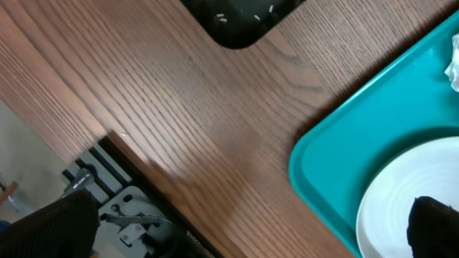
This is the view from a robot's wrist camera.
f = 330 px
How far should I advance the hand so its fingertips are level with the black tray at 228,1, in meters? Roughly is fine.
0.23 meters
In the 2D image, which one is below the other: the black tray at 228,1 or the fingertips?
the fingertips
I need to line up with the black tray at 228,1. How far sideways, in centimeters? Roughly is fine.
left 2 centimeters
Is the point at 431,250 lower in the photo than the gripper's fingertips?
yes
